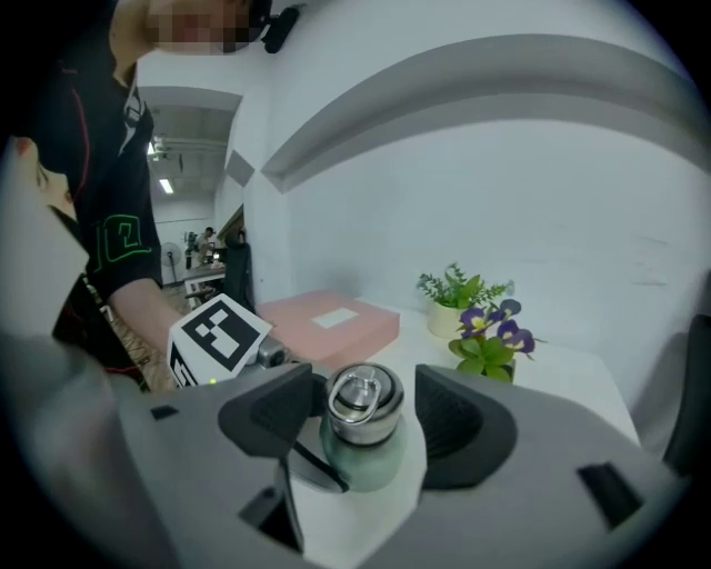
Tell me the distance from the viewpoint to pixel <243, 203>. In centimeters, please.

~110.1 cm.

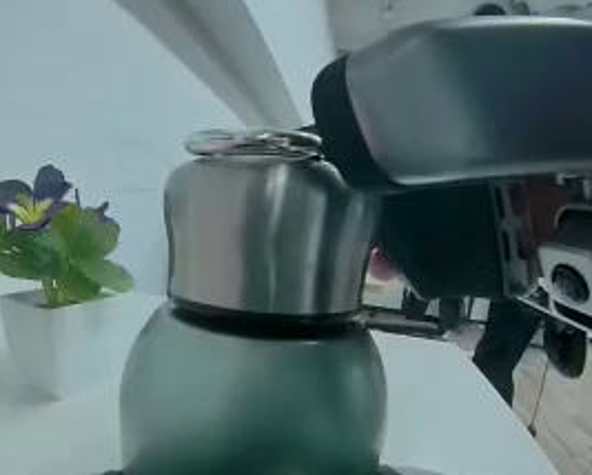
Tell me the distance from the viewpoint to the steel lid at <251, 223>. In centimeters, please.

~5.9 cm.

